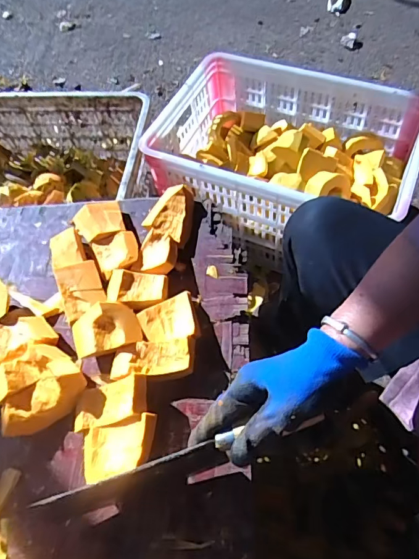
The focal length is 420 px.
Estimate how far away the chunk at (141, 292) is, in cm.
54.2
